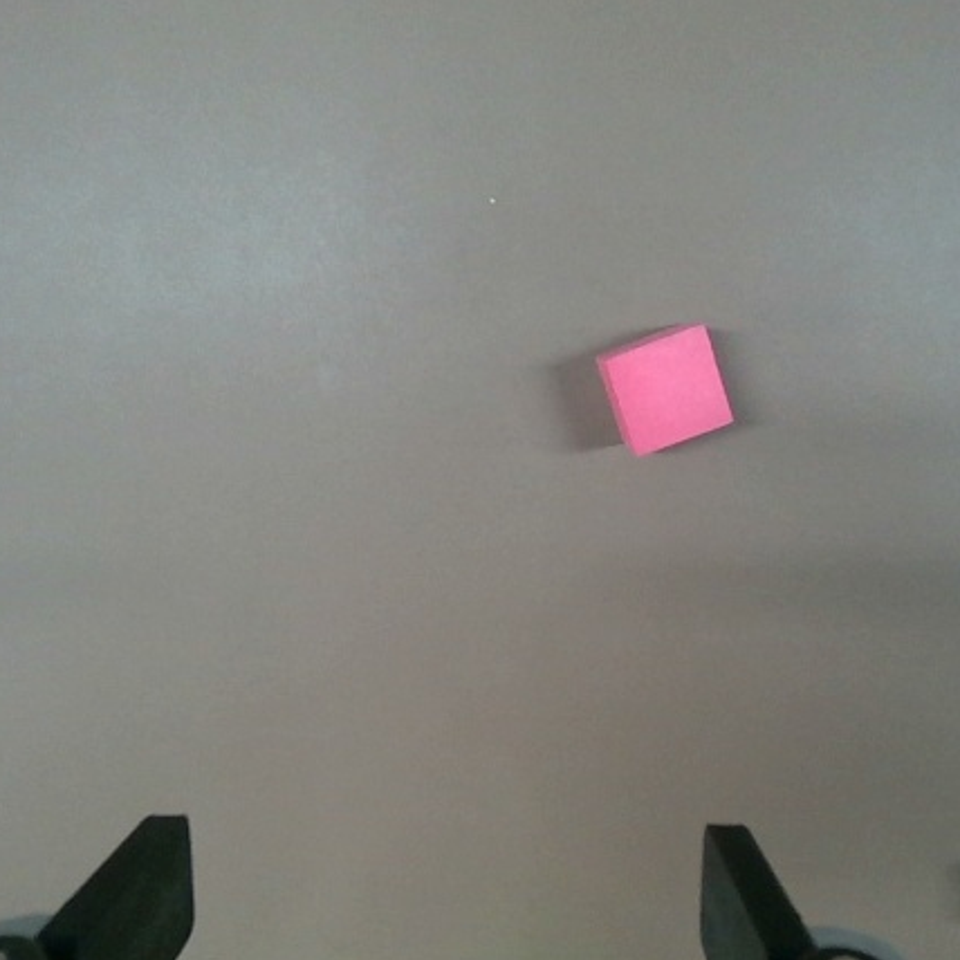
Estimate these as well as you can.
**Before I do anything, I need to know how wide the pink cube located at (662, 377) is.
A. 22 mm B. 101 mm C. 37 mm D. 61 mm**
D

